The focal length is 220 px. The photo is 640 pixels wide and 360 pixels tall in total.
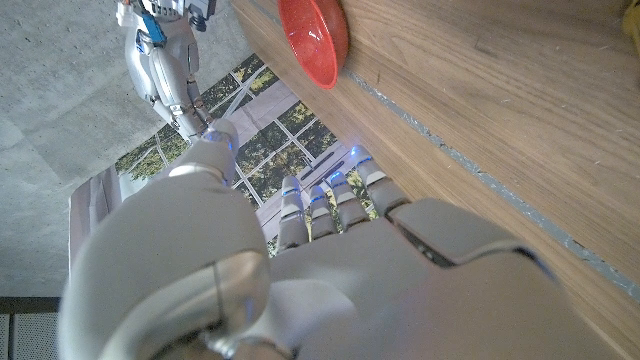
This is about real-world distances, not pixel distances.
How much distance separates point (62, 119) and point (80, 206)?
279 mm

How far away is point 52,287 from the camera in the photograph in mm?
1118

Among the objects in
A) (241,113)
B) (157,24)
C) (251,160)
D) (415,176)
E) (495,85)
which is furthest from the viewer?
(241,113)

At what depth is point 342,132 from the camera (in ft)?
2.07

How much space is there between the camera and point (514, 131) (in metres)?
0.23

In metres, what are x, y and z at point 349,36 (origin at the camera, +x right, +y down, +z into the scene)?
(0.055, -0.220, 0.360)

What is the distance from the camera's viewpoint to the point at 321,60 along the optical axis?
1.384 feet

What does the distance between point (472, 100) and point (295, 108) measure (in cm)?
61.5

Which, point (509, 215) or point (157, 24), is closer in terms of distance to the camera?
point (157, 24)

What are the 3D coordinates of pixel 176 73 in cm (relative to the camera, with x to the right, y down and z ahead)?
(-16.9, -12.5, 27.2)

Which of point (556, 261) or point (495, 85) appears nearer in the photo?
point (495, 85)

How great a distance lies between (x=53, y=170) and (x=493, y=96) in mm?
1288

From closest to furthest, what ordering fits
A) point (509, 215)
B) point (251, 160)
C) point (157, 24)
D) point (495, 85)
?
point (495, 85)
point (157, 24)
point (509, 215)
point (251, 160)

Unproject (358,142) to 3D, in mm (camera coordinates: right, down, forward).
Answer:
(111, -101, 573)

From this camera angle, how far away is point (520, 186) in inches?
10.17

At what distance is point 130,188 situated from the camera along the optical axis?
0.81m

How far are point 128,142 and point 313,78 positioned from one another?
0.89m

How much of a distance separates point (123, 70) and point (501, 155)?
1056mm

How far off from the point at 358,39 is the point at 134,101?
2.926 feet

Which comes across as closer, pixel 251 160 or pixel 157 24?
pixel 157 24

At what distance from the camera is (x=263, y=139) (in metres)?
0.76

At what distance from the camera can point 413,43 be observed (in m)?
0.27

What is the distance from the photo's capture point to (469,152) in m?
0.29
